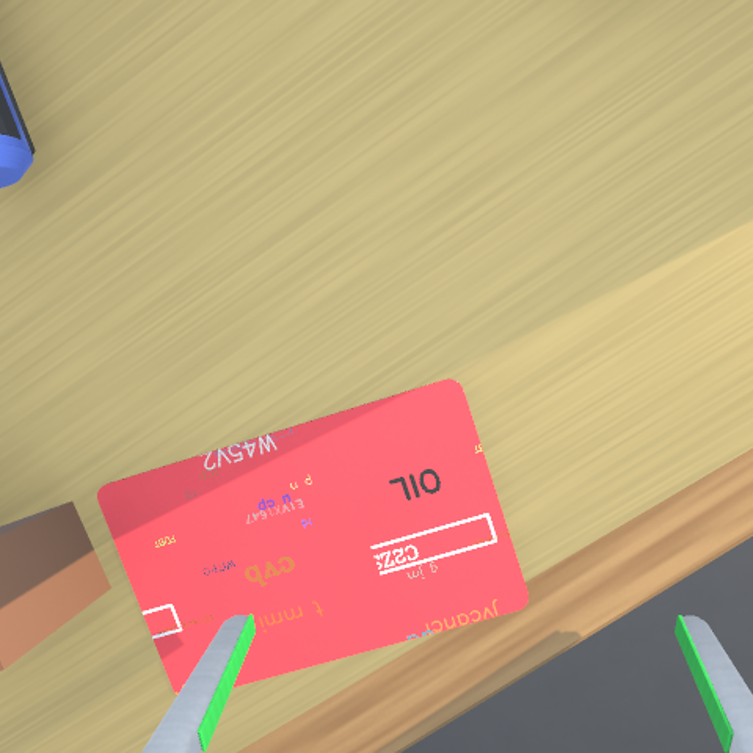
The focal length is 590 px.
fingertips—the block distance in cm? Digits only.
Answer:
9
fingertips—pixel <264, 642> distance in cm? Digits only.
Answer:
5
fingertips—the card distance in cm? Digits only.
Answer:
4
